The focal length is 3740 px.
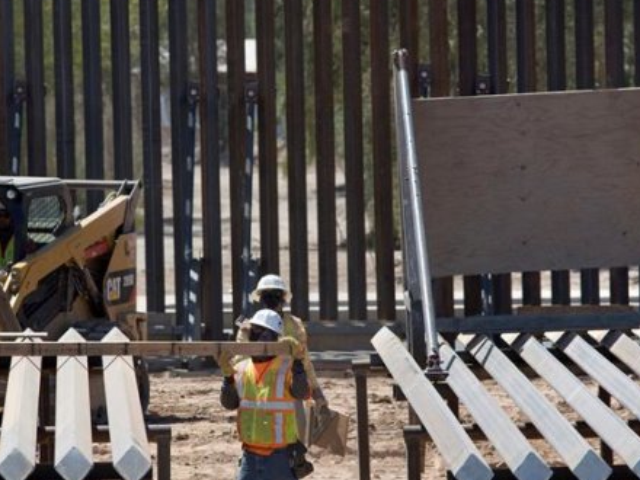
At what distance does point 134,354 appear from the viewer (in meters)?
18.6

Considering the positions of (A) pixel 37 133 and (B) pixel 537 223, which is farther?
(A) pixel 37 133

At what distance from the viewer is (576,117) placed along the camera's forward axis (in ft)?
70.7

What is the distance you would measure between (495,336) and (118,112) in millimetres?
16169

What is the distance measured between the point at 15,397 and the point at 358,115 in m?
19.5

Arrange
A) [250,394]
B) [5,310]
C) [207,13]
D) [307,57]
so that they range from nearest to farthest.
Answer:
[250,394]
[5,310]
[207,13]
[307,57]

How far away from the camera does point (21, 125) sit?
3688cm

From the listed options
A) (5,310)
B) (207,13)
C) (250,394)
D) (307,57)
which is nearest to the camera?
(250,394)

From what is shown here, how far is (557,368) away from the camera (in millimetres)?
18485

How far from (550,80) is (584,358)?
17429 millimetres

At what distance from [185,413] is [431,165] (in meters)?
10.7

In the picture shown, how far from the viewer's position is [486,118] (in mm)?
21414

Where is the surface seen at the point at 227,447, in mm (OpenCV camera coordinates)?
(-707, 1586, 28590)

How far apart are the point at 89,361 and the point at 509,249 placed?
2506 millimetres

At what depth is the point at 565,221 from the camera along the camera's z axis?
2148 cm

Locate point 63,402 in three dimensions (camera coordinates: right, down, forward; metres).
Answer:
(-1.19, 0.75, 17.35)

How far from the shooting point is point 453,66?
39.1 meters

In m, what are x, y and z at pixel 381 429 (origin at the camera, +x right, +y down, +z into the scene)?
(0.50, 1.53, 30.14)

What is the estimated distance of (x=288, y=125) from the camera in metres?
37.5

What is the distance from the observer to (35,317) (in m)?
29.4

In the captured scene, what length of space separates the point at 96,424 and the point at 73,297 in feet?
12.0

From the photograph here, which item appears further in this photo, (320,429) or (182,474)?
(182,474)

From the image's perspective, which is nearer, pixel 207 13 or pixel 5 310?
pixel 5 310
